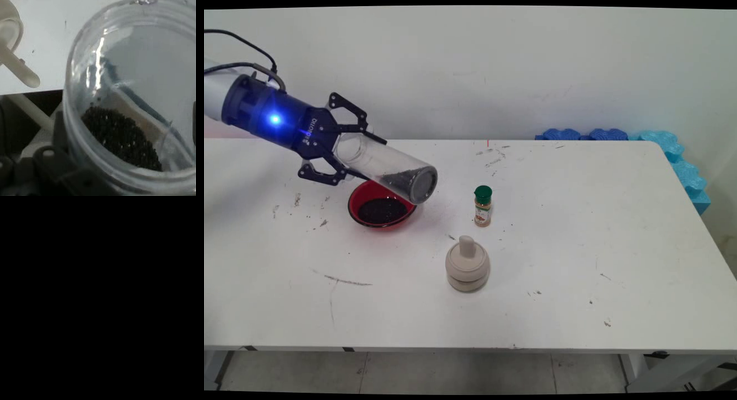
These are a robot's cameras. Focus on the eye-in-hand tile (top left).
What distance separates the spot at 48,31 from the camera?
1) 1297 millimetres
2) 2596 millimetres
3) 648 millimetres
3) 648 millimetres
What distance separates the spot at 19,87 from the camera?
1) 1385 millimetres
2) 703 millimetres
2) 703 millimetres
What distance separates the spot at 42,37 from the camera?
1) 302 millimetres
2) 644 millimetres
2) 644 millimetres
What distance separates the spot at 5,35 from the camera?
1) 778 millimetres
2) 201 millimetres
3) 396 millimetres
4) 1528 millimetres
3) 396 millimetres
